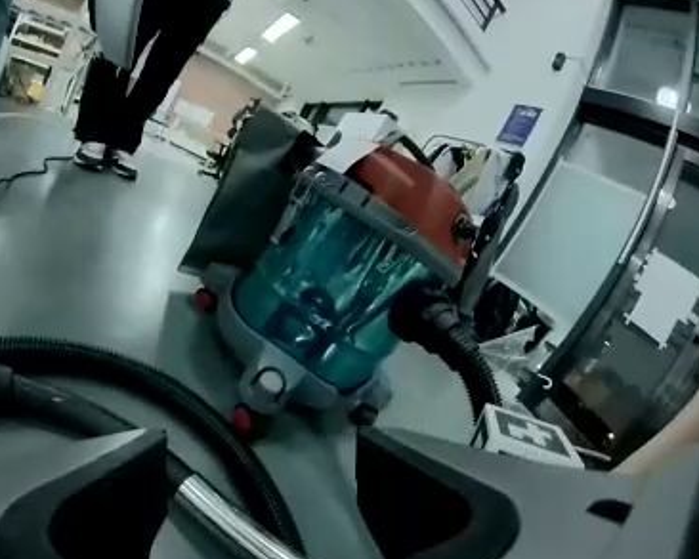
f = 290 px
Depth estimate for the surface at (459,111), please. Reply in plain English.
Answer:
The estimated depth of the surface at (459,111) from the camera is 302.3 cm.
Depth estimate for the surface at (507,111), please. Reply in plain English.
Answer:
The estimated depth of the surface at (507,111) from the camera is 262.5 cm.
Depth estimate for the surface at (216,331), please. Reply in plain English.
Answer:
The estimated depth of the surface at (216,331) from the camera is 48.8 cm.
